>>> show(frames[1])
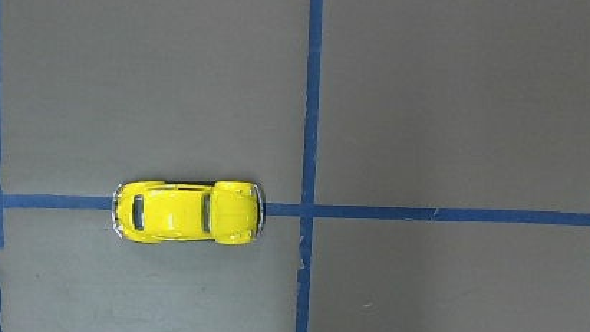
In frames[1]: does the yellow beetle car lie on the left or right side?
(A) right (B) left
(B)
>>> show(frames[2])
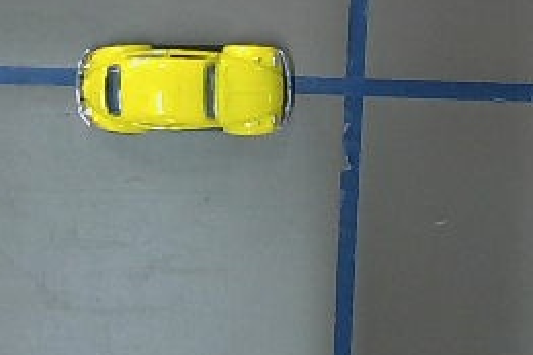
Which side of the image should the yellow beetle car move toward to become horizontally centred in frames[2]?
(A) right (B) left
(A)
